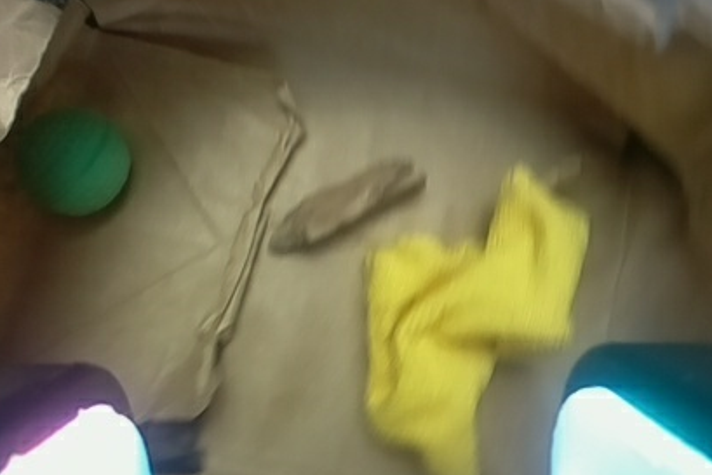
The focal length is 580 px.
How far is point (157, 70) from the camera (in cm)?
24.0
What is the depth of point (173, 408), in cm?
20.6
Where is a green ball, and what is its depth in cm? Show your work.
Pixel: (72, 153)
Endpoints: (18, 162), (129, 162)
Size in the image = 129 − 18 = 111 px
Actual size ≈ 4.1 cm
Distance from the camera = focal length × actual size / size in the image = 580 × 4.1 / 111 = 21.4 cm
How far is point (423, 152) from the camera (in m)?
0.243
